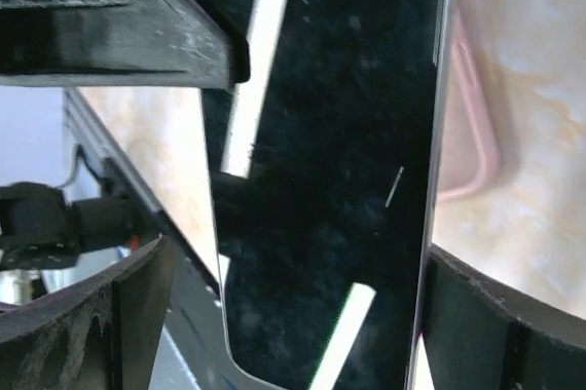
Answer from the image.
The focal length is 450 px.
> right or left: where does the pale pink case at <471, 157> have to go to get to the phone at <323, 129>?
Left.
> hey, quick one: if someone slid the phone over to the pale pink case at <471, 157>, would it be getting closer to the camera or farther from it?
Farther.
